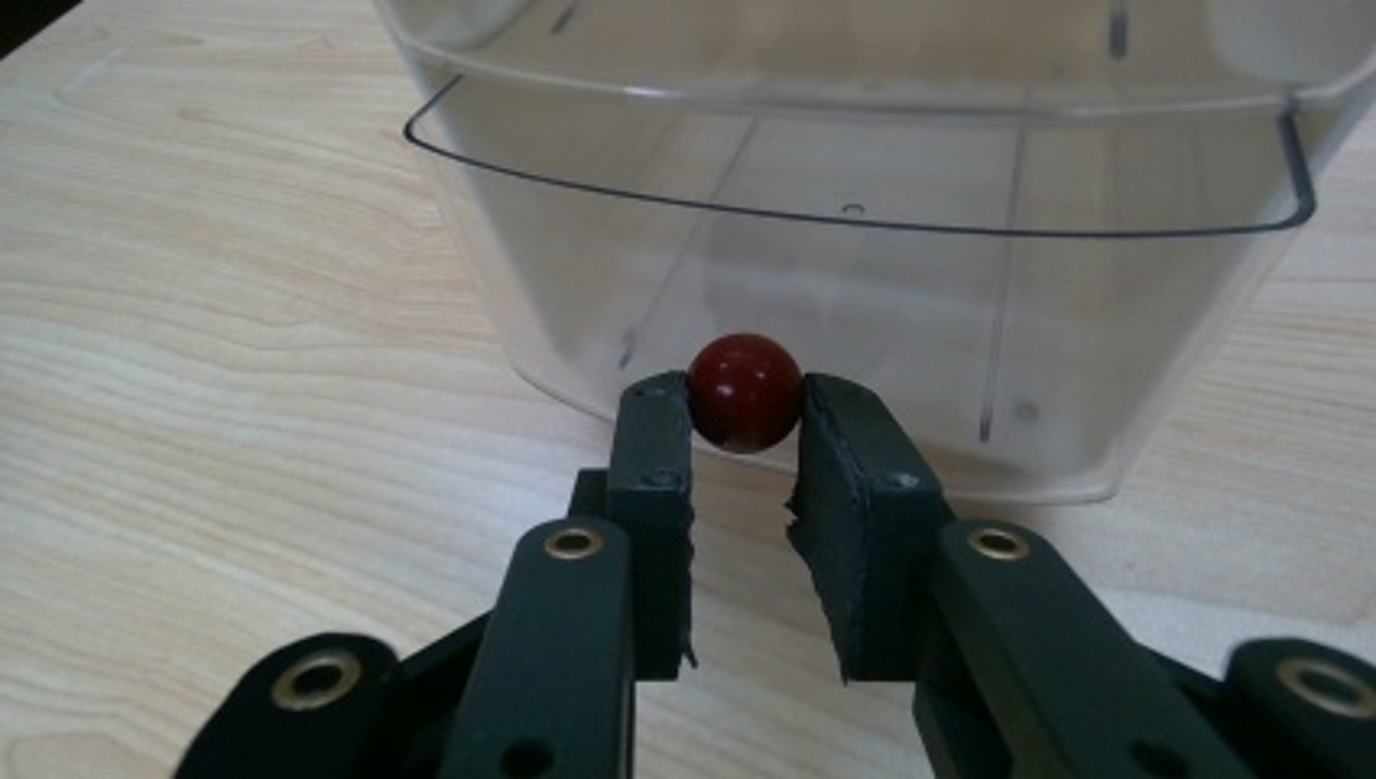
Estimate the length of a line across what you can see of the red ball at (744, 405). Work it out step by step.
Actual span ≈ 1.8 cm
Edge pixels: (744, 335), (744, 452)
Span in the image = 452 - 335 = 117 px
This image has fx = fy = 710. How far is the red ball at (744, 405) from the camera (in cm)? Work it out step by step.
Distance = focal length * actual span / span in the image = 710 * 1.8 / 117 = 10.9 cm
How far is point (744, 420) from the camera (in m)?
0.105
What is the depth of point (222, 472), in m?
0.203
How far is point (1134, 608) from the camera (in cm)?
14.5
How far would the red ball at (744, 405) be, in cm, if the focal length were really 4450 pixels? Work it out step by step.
Distance = focal length * actual span / span in the image = 4450 * 1.8 / 117 = 68.5 cm
